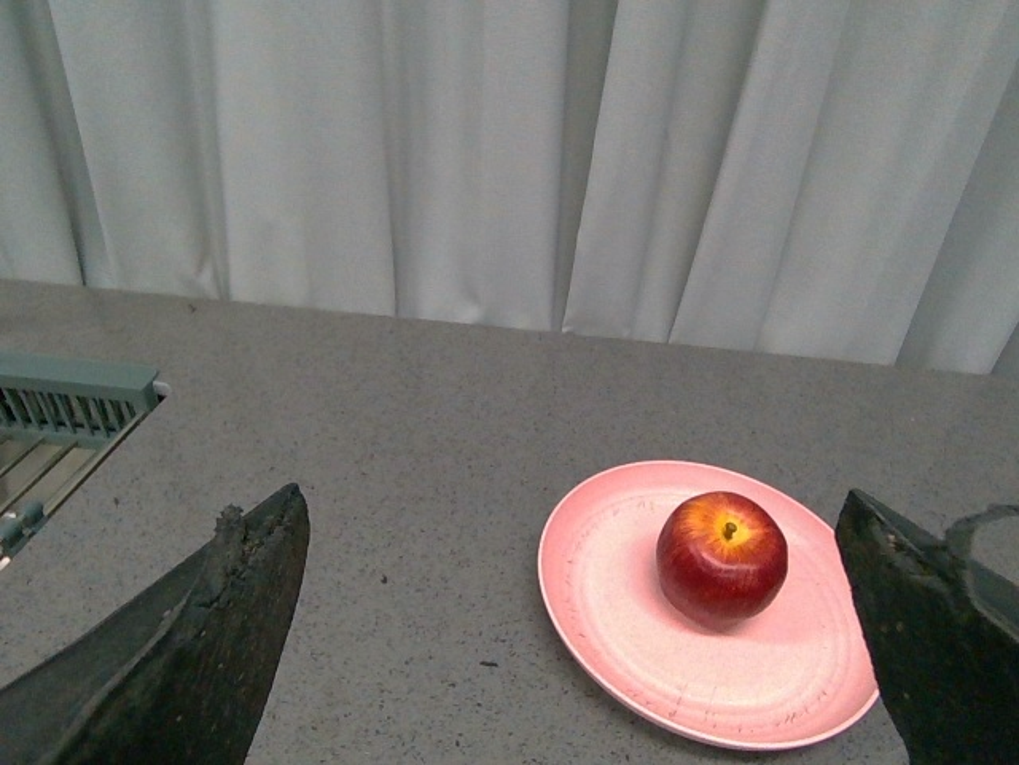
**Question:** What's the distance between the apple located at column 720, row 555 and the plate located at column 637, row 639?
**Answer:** About 0.077 m apart.

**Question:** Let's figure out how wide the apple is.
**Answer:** It's about 0.084 m across.

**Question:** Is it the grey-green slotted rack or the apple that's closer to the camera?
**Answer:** The apple, by the look of it.

